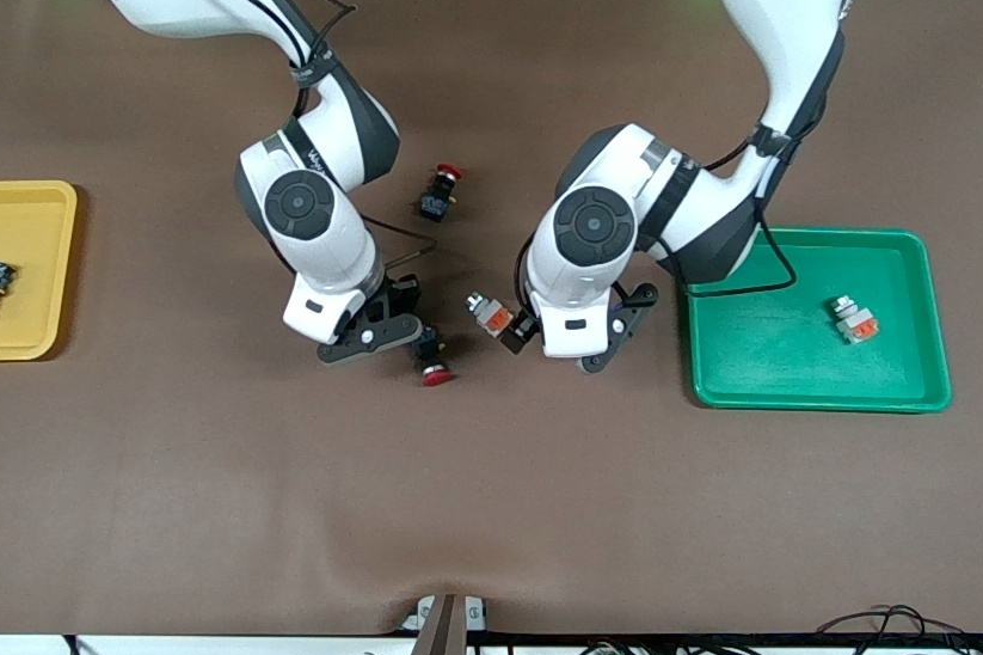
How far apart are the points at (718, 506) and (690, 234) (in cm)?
47.1
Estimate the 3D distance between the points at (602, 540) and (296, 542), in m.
0.386
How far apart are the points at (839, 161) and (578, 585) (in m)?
0.711
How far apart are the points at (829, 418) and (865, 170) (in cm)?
37.8
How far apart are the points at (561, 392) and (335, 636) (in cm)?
41.2
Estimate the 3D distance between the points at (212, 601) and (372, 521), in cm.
21.6
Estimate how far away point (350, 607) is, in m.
0.946
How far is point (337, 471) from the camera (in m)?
1.016
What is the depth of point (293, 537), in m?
0.986
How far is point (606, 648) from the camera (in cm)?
94.7
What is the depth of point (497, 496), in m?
1.001
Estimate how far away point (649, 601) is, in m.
0.957
